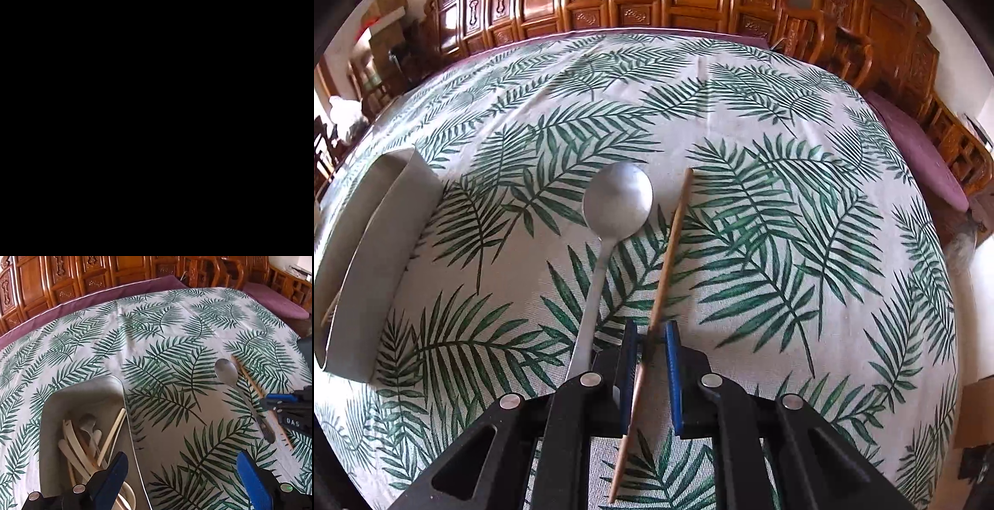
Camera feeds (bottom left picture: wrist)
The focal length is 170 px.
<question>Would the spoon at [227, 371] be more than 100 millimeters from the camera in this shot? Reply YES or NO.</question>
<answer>YES.</answer>
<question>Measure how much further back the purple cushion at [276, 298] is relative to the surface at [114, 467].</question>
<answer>753 millimeters.</answer>
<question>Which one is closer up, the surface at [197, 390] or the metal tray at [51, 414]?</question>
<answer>The metal tray at [51, 414].</answer>
